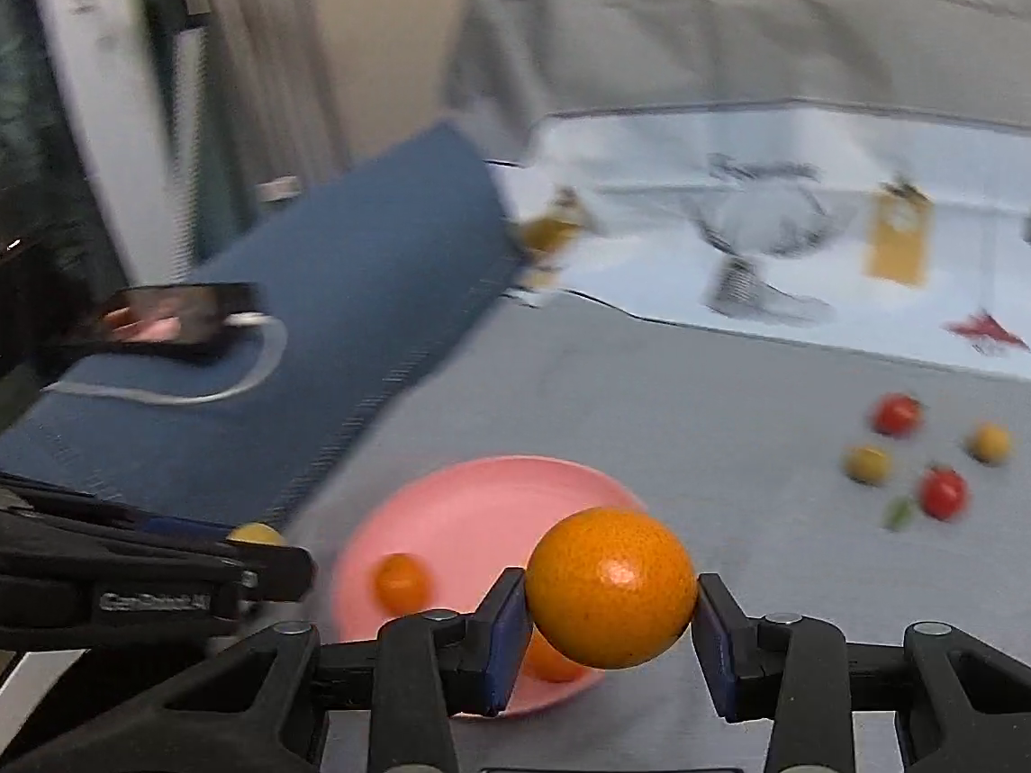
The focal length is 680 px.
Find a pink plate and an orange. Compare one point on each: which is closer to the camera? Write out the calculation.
Pink plate: pixel (476, 518), depth ≈ 44.7 cm
Orange: pixel (607, 579), depth ≈ 12.4 cm
Compare the depths: 12.4 < 44.7
Closer to the camera: orange
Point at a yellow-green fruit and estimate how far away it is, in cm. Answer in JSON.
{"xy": [867, 465], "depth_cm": 44.1}
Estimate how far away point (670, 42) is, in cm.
64.0
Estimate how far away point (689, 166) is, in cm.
70.5
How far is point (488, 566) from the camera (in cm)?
41.7
